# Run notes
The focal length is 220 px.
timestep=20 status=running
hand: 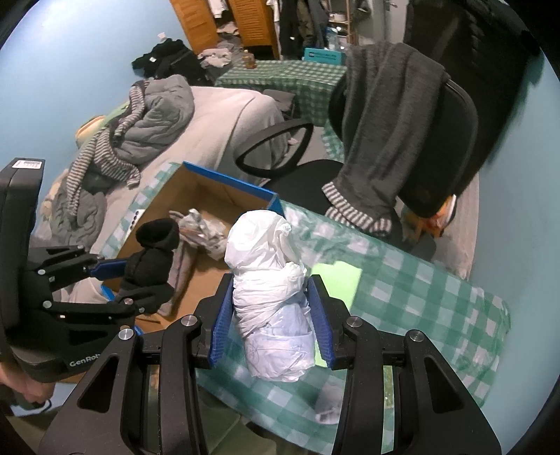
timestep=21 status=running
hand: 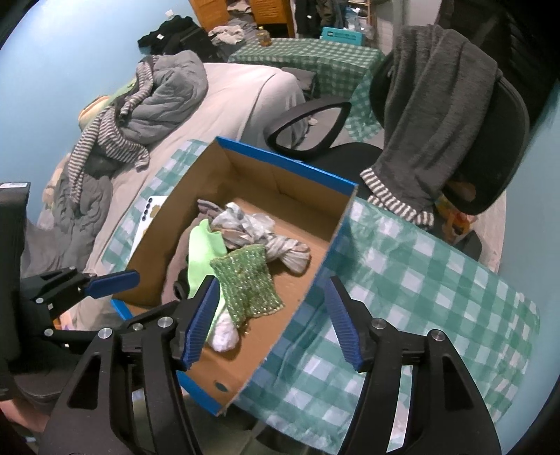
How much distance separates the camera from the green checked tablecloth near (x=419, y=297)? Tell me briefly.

Estimated at 25.4 centimetres.

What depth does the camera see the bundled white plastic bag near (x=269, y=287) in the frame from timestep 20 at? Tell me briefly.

It's about 9.7 centimetres away.

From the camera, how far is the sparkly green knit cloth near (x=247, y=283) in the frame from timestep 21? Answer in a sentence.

The camera is 28.5 centimetres from the sparkly green knit cloth near (x=247, y=283) in the frame from timestep 21.

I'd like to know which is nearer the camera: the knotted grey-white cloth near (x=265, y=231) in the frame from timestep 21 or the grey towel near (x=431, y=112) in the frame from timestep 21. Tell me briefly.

Going with the knotted grey-white cloth.

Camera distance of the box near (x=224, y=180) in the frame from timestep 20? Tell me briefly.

Depth: 35.8 centimetres.

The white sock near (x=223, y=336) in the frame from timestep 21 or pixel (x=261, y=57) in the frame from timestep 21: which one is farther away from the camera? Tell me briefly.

It would be pixel (x=261, y=57) in the frame from timestep 21.

